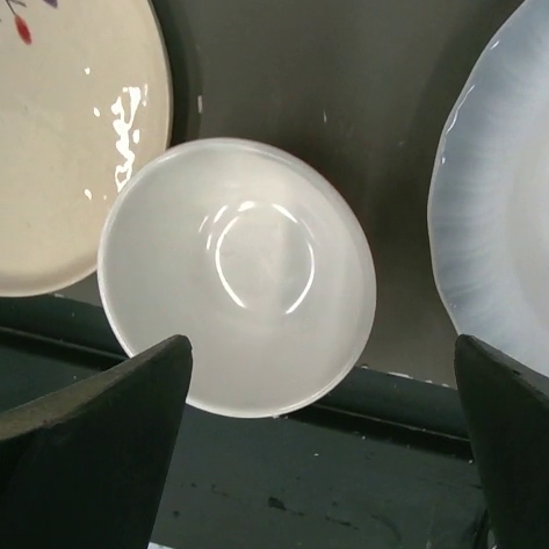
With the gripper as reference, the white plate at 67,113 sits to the left.
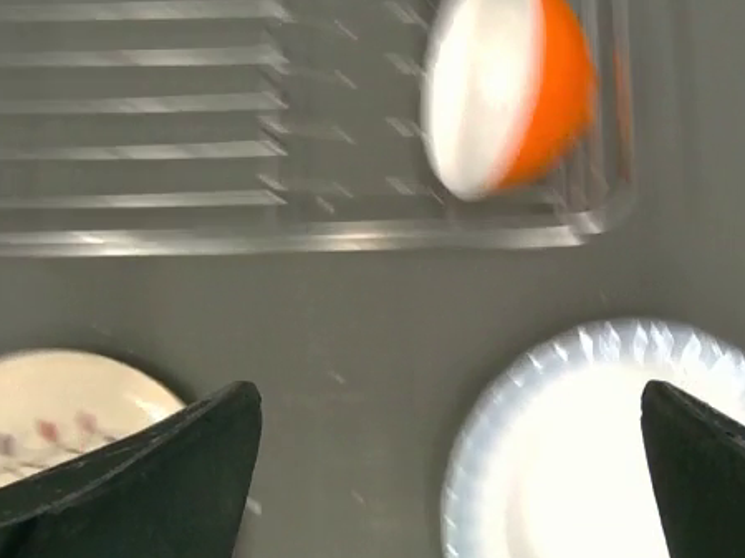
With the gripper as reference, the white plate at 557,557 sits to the right.
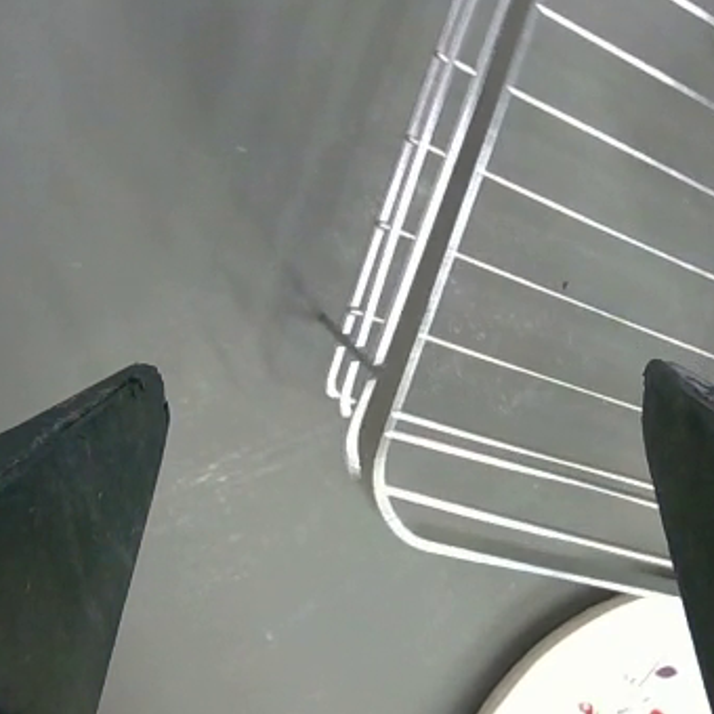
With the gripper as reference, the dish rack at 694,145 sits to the right.
